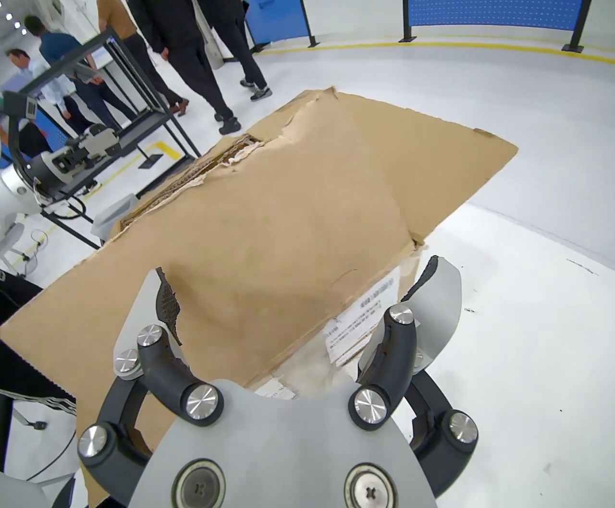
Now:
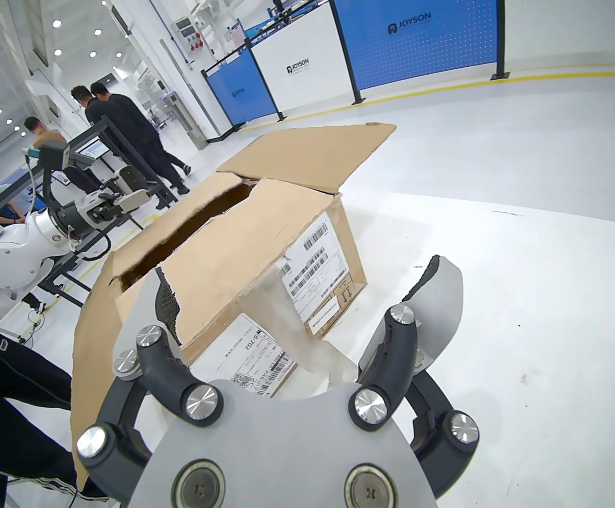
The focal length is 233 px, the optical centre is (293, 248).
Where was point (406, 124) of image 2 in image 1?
[457, 82]
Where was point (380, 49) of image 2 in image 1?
out of view
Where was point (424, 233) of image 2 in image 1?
[483, 268]
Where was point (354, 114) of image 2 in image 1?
[399, 54]
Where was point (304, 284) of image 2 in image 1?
[346, 335]
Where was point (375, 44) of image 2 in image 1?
out of view
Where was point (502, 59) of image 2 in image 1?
[581, 29]
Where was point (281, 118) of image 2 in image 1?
[313, 44]
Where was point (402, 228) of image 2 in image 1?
[458, 254]
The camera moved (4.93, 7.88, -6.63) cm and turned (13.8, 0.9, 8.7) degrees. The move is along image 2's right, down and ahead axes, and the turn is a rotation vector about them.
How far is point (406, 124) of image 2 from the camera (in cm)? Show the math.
Same point in image 1: (457, 82)
Lens distortion: too large to triangulate
Estimated depth: about 189.4 cm
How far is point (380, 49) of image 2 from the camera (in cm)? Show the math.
Same point in image 1: out of view, so can't triangulate
Estimated depth: about 222.6 cm
